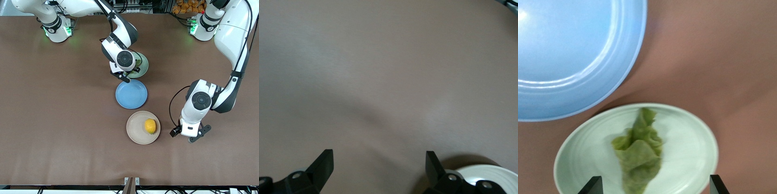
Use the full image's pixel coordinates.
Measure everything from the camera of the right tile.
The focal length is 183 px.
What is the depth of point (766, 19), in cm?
19.4
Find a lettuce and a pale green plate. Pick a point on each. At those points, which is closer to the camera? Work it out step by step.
Lettuce: pixel (637, 155), depth ~ 19.9 cm
Pale green plate: pixel (691, 153), depth ~ 24.3 cm
Compare the depths: 19.9 < 24.3
Closer: lettuce
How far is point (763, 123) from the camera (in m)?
0.267
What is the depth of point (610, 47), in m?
0.163
